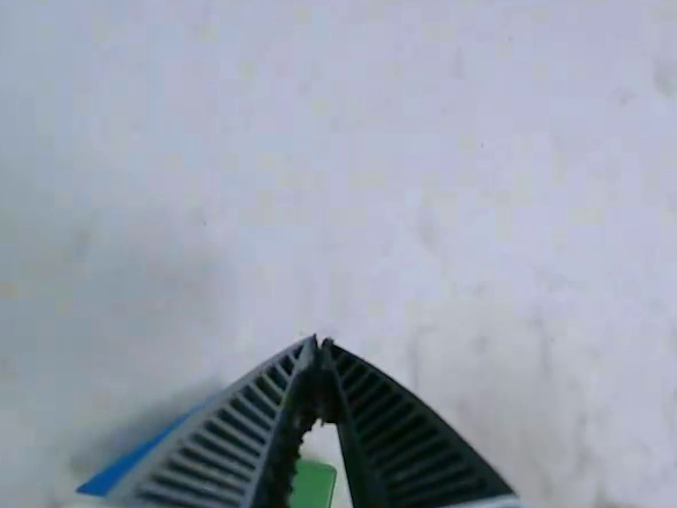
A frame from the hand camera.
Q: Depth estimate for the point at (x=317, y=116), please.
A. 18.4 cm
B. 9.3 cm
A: A
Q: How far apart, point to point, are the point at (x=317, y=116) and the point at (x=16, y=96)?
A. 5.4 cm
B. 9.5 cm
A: B
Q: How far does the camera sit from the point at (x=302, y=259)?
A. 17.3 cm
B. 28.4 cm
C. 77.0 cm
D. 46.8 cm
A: A
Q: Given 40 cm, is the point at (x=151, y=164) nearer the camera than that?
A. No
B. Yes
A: B
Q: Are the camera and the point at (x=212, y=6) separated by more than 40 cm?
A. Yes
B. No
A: B
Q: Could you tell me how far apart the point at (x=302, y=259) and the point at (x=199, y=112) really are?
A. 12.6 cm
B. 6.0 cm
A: B
